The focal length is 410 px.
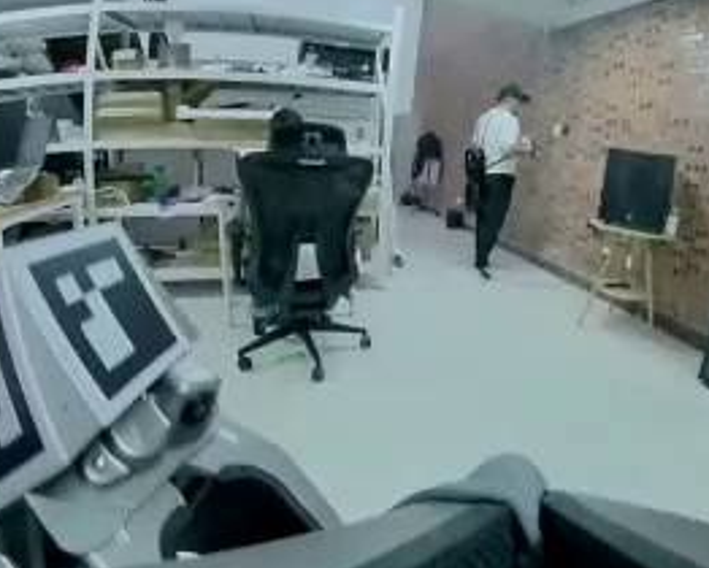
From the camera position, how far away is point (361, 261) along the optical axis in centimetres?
311.8

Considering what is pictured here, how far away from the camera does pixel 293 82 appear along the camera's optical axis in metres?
2.62

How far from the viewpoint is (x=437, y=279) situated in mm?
3355

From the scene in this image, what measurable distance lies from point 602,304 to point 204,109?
10.242 ft

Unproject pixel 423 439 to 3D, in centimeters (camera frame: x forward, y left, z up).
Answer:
(150.0, -23.4, -59.0)

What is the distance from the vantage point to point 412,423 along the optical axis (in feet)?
5.28

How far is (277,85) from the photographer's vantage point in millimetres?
2974

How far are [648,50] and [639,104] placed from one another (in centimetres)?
42.8

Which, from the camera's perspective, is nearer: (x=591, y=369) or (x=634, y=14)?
(x=591, y=369)

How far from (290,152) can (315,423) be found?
102.6 centimetres

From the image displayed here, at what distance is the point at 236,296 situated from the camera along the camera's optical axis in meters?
2.99

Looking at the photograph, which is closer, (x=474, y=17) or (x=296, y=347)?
(x=296, y=347)

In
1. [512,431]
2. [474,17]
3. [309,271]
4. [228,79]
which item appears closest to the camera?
[512,431]

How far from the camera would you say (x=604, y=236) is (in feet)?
9.31

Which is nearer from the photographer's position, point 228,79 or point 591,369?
point 591,369

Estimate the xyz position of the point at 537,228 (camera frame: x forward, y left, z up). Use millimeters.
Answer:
(3875, -1828, 587)

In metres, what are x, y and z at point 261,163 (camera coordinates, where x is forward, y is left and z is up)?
(1.582, 0.360, 0.440)

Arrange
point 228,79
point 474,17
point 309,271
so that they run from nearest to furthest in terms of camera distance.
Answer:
1. point 309,271
2. point 228,79
3. point 474,17

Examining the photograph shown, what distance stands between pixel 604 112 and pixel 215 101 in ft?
9.81

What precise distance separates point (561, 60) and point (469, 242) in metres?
2.30

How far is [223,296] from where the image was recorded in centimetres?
299.6

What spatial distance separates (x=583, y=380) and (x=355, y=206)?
137.5 centimetres

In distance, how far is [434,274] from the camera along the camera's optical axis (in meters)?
3.54
